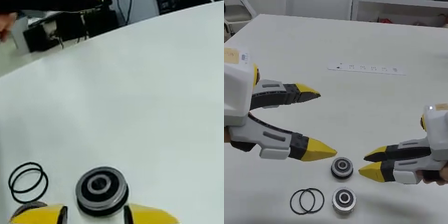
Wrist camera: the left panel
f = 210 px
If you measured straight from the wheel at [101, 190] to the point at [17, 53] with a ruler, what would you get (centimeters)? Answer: ~408.0 centimeters
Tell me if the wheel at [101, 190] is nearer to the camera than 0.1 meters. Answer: nope
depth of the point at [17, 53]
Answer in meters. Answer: ~3.644 meters
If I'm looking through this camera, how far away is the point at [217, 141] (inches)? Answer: ~7.7 inches
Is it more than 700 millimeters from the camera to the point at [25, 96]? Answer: nope
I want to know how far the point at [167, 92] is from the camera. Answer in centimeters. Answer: ~28.7 centimeters
